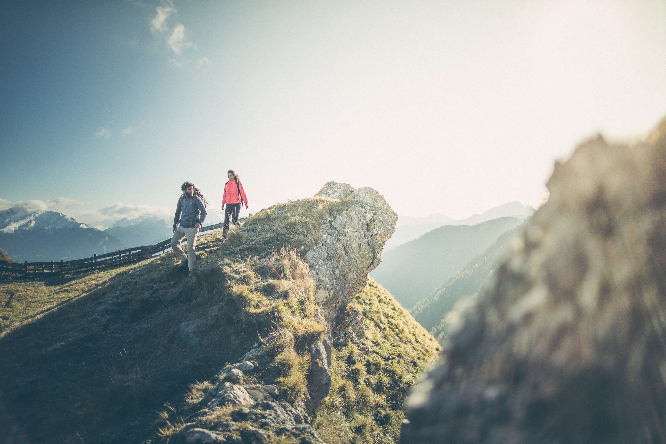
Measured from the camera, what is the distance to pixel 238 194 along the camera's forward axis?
34.2 ft

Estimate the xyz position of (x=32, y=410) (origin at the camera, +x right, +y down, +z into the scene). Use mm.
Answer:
(-4627, 2912, 3762)

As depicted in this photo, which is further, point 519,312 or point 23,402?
point 23,402

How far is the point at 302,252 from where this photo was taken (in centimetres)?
816

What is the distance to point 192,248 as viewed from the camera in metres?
7.35

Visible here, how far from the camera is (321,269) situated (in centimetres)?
804

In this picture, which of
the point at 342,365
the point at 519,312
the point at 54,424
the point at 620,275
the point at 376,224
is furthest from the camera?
the point at 376,224

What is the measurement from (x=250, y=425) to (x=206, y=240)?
8.95 metres

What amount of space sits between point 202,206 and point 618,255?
8587 millimetres

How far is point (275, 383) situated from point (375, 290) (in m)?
11.1

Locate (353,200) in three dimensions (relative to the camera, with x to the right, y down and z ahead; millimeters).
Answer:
(888, -916, 10359)

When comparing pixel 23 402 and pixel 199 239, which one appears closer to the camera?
pixel 23 402

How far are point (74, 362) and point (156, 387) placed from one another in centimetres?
230

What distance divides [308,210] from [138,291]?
620 centimetres

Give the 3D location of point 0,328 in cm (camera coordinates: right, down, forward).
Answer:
(-1004, 321, 736)

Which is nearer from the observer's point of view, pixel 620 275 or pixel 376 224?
pixel 620 275

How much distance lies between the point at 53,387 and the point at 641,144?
7608mm

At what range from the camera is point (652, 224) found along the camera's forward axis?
0.94 meters

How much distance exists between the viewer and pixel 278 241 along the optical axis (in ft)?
27.8

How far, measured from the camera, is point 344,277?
861 cm

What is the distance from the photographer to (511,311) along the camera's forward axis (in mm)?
1233

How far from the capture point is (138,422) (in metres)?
3.38

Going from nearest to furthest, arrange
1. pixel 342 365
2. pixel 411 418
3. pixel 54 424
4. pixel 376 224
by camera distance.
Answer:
pixel 411 418 → pixel 54 424 → pixel 342 365 → pixel 376 224
